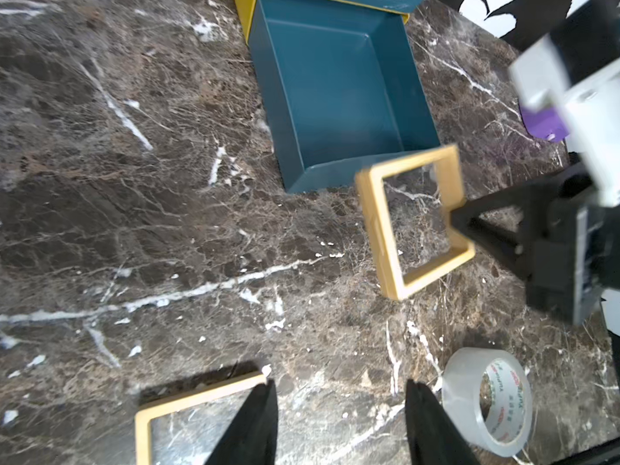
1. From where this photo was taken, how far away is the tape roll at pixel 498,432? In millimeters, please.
332 millimetres
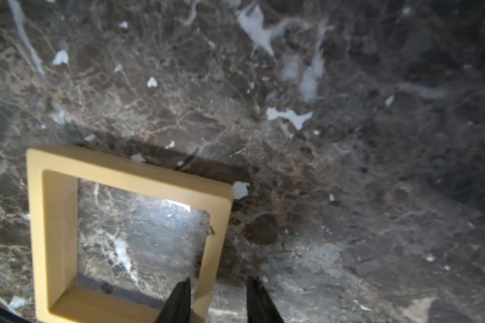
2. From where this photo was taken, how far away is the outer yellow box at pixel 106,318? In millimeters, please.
107 millimetres
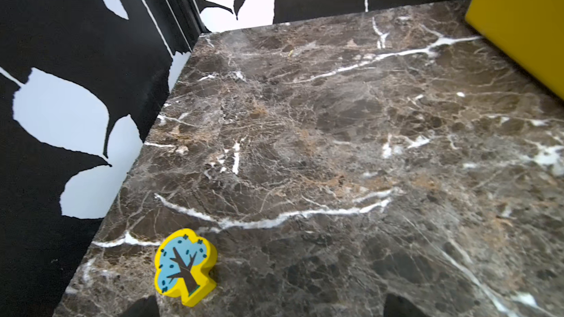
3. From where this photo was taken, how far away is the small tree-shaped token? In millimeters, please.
184 millimetres
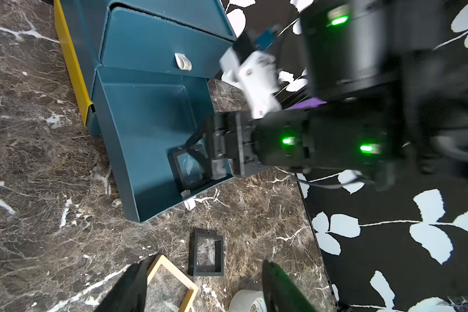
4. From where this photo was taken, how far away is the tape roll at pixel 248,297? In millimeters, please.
367 millimetres
